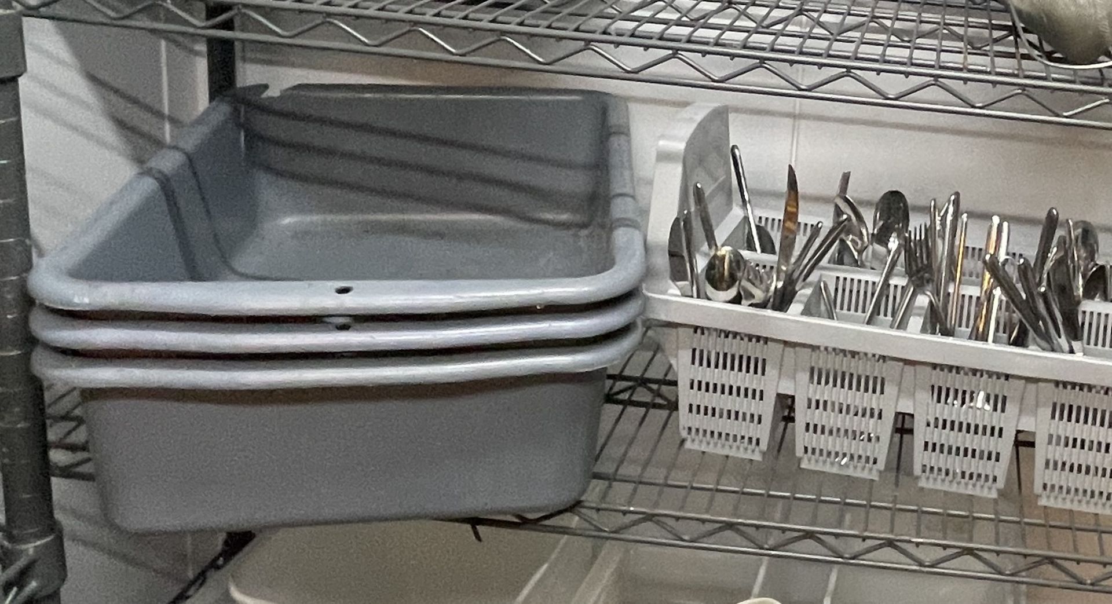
- Tell me how far into the scene the knife blade at (786, 236) sits, measured from the camera.
Options: 3.33 m | 1.28 m | 2.06 m | 5.39 m
- 1.28 m
- Tell me how far into the scene the stacked gray bus tub at (350, 308) sits, measured from the camera.
Options: 0.52 m | 1.12 m
- 1.12 m
- Tell me how far into the scene point (8, 398) sits, measured from the camera.
Options: 1.23 m | 0.75 m | 0.46 m
- 1.23 m
- Tell me how far into the scene the stainless steel fork at (915, 275) sits, measured from the camera.
Options: 1.28 m | 0.78 m | 0.48 m
- 1.28 m
- Tell me how far into the scene the stainless steel spoon at (720, 257) sits, measured from the camera.
Options: 2.60 m | 1.25 m
- 1.25 m
- Tell me how far into the scene point (37, 518) sits, measured from the camera.
Options: 1.27 m | 0.69 m
- 1.27 m
- How far back from the lens is point (398, 428)?
Options: 0.61 m | 0.32 m | 0.17 m | 1.18 m
- 1.18 m
